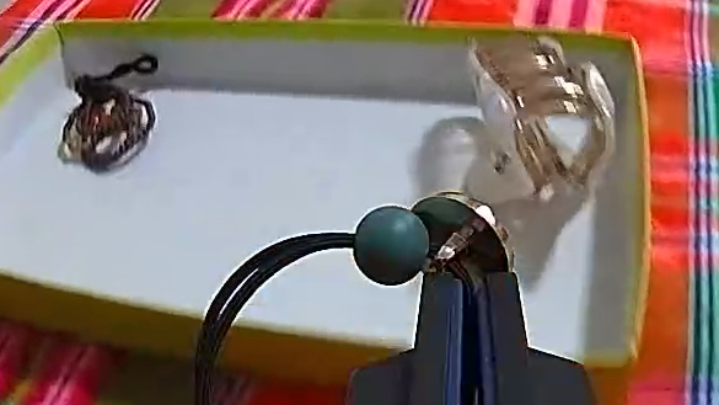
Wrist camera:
Query: how wide would u say the green bead is
Result: 1.3 centimetres.
Query: camera to the green bead distance pls
Result: 12.4 centimetres.
